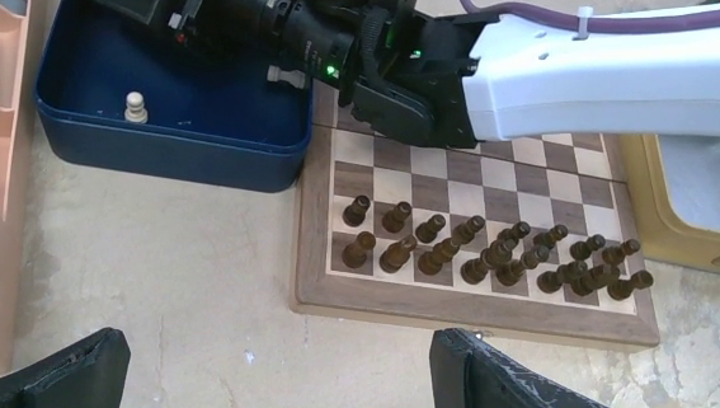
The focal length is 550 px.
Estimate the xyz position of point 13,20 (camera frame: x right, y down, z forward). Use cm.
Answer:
(-24.3, -12.8, 37.2)

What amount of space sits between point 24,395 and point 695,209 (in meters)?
0.598

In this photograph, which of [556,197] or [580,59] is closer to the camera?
[580,59]

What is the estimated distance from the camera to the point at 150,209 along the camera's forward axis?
38.2cm

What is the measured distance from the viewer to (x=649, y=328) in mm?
436

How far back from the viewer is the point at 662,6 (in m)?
0.697

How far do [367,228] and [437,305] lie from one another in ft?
0.244

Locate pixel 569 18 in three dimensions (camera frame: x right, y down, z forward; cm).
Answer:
(11.3, -10.0, 31.5)

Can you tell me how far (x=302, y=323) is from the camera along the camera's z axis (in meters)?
0.377

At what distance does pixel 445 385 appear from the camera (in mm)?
142

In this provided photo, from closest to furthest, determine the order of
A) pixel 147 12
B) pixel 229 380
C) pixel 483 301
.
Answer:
pixel 229 380 < pixel 147 12 < pixel 483 301

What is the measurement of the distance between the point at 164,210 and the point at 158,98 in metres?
0.097

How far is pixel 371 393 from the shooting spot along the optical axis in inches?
14.55

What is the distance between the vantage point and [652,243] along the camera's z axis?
483 mm

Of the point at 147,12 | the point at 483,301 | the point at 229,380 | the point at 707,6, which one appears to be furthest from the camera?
the point at 483,301

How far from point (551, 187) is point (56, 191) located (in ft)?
1.266

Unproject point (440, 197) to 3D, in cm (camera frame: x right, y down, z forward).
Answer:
(6.1, -0.4, 43.2)

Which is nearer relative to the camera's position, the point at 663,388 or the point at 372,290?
the point at 372,290

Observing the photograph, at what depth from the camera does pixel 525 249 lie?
0.434m

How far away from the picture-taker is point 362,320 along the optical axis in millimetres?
390

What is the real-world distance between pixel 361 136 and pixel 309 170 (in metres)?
0.056

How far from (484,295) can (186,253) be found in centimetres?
21.8

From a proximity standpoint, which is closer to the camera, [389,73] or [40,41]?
[389,73]
